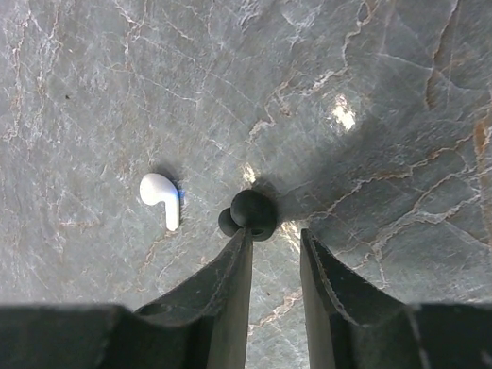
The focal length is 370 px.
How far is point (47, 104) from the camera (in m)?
0.20
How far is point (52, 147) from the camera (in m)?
0.21
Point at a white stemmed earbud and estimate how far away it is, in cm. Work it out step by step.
Position in the image: (158, 189)
Endpoints: (143, 176), (179, 216)
Size in pixels = sqrt((179 - 143)^2 + (216 - 176)^2) = 54 px
Actual size: about 2.5 cm
Distance = focal length * actual size / size in pixels = 370 * 2.5 / 54 = 17.1 cm
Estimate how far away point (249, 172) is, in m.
0.15
